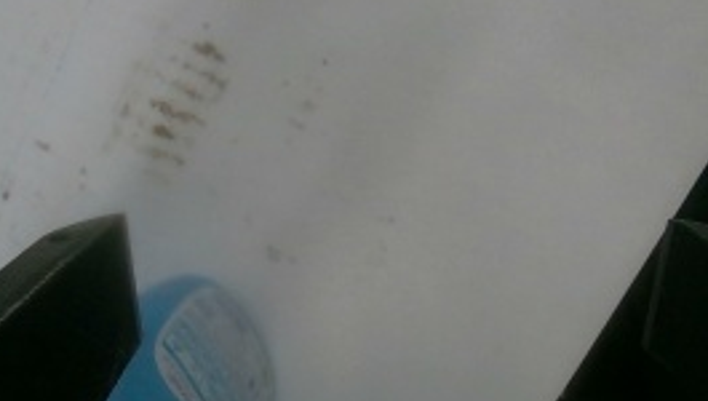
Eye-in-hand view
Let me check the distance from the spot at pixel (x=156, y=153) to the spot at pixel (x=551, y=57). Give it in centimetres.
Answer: Roughly 19.8 cm.
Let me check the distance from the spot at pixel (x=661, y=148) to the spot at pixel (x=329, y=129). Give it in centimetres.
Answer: Roughly 16.2 cm.
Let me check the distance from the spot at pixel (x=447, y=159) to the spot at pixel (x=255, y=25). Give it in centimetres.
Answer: Roughly 11.3 cm.
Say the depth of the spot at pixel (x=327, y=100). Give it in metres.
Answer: Close to 0.284 m.
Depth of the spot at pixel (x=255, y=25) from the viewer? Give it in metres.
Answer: It's roughly 0.282 m from the lens.
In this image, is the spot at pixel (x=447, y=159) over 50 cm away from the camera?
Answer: no
